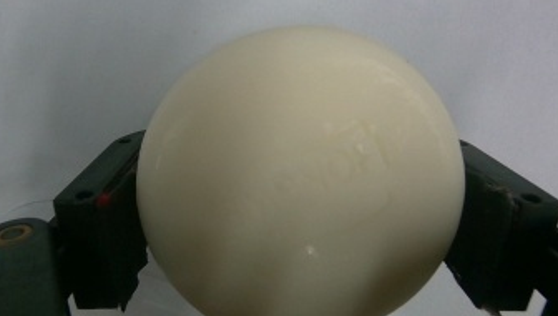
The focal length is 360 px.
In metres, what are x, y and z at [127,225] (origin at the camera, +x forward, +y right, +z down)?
(0.075, -0.032, 0.014)

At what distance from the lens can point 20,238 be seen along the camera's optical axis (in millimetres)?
62

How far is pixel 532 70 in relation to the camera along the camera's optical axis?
4.08 inches

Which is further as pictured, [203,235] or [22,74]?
[22,74]

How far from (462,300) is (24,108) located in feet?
0.48

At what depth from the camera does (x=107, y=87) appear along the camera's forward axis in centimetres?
9.8

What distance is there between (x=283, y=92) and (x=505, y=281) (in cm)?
5.8

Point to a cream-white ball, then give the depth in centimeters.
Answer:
[299,182], 6.8 centimeters

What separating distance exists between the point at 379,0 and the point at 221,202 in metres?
0.07

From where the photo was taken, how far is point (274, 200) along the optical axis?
6.8cm

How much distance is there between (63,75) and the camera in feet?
0.32

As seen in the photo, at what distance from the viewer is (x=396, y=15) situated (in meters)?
0.10

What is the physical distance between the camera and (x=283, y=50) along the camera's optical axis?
6.8 centimetres

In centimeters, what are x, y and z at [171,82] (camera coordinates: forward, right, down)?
(9.8, -3.0, -2.1)

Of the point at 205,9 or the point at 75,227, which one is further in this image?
the point at 205,9

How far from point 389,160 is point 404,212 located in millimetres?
11

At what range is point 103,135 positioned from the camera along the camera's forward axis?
0.10m
